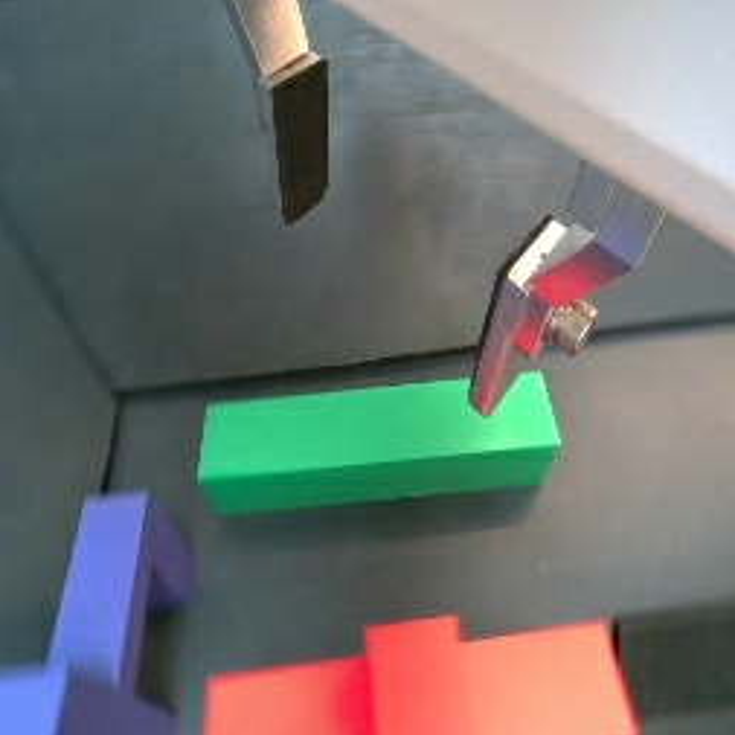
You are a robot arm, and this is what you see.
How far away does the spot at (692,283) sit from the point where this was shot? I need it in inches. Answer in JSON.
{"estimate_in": 12.4}
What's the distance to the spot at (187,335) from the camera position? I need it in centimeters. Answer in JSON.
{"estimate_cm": 30.7}
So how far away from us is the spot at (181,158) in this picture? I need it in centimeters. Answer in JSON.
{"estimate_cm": 29.5}
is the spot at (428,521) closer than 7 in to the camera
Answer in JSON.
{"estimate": false}
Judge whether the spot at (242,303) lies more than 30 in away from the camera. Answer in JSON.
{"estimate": false}
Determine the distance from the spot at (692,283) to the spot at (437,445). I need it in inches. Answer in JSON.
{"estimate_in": 8.3}
